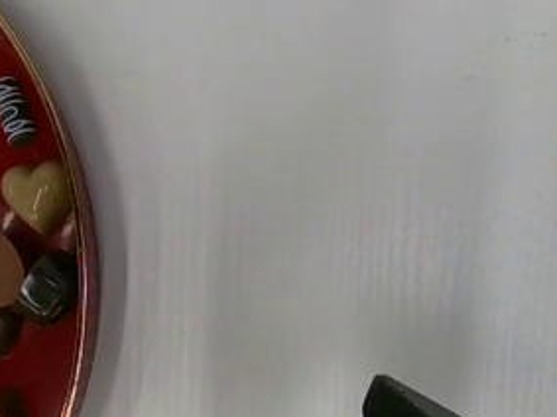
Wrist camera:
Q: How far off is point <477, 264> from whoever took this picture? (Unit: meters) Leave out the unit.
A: 0.248
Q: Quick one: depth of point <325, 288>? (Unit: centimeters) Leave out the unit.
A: 26.0
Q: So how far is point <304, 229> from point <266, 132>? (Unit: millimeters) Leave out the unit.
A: 35
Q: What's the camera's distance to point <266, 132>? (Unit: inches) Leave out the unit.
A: 10.6
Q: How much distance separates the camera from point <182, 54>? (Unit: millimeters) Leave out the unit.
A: 281
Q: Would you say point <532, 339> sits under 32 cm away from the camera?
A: yes
